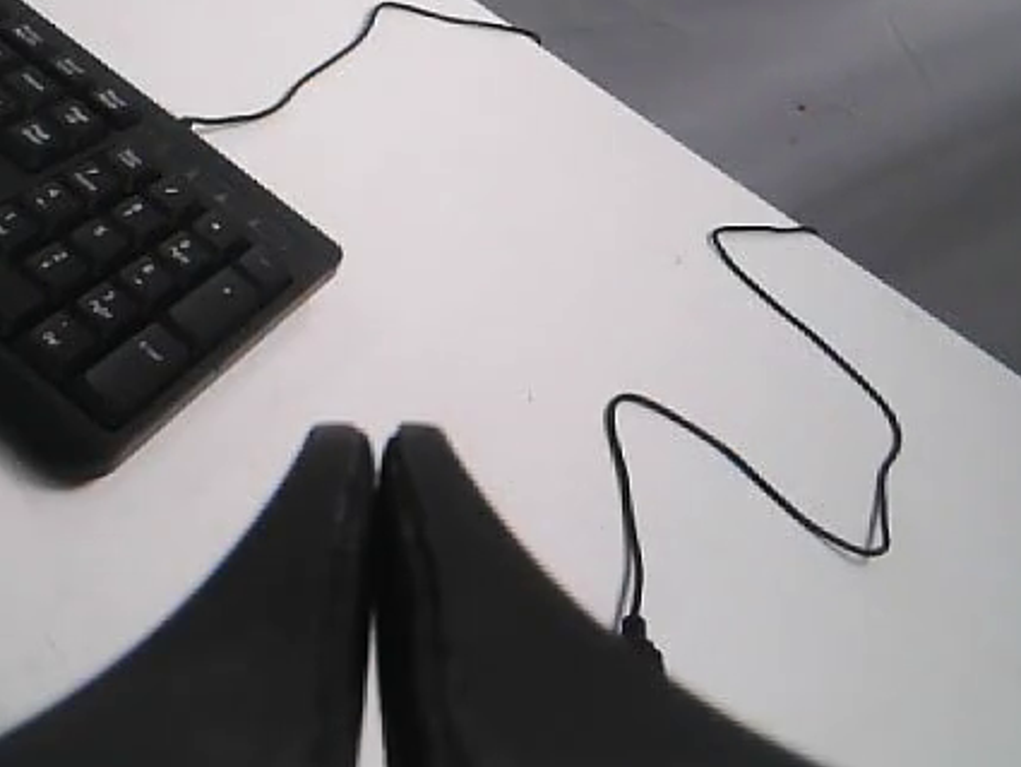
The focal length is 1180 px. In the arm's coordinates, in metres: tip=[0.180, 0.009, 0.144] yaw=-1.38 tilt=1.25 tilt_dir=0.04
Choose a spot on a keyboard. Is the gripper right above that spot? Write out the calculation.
Keyboard: pixel (3, 205)
Where the gripper would land: below the image
Offset right in the image ≈ -0.044 m
Offset up in the image ≈ 0.203 m
Image right, in the arm's axes = (cos(yaw), sin(yaw)) = (cos(-1.38), sin(-1.38)) = (0.190, -0.982)
Image up, in the arm's axes = (-sin(yaw), cos(yaw)) = (0.982, 0.190)
Move = offset right * image right + offset up * image up = -0.044 * (0.190, -0.982) + 0.203 * (0.982, 0.190) = (0.191, 0.082) m
Goal = tip + move = (0.180, 0.009) + (0.191, 0.082) = (0.371, 0.091) m
Distance to move = sqrt(0.191^2 + 0.082^2) = 0.208 m
Lined up (within 0.02 m)? 0.208 >= 0.02, so no
